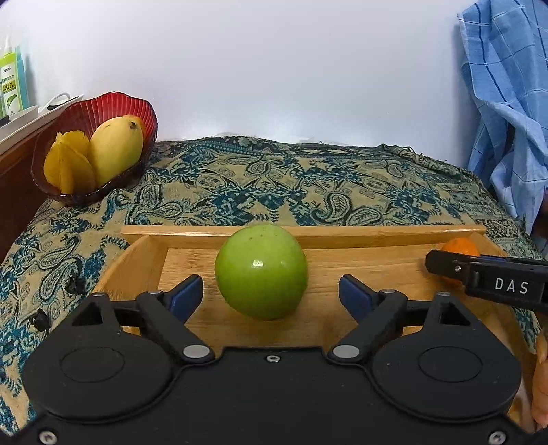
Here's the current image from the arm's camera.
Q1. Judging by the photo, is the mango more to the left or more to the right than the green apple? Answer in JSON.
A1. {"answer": "left"}

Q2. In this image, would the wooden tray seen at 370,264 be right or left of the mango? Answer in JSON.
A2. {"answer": "right"}

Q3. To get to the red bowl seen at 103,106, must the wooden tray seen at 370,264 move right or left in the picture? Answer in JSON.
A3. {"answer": "left"}

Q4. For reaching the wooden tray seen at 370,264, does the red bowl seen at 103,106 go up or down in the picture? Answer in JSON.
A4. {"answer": "down"}

